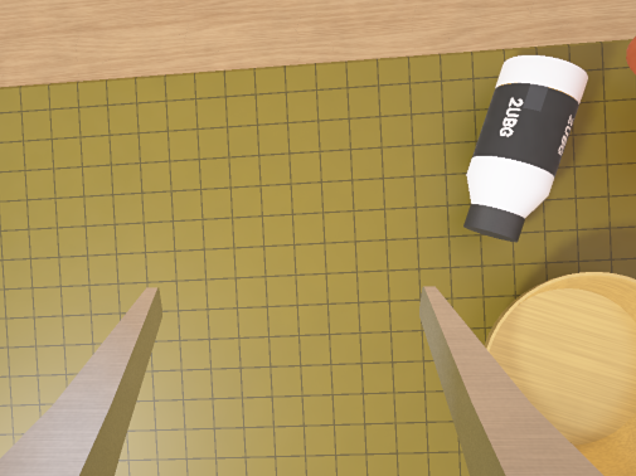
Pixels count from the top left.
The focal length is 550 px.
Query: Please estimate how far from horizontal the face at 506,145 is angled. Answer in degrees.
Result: About 32 deg.
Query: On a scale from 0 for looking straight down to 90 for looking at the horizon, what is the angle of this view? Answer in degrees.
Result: About 0 deg.
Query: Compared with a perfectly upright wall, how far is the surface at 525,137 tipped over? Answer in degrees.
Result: About 78 deg.
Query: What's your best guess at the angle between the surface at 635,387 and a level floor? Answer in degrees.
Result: About 0 deg.
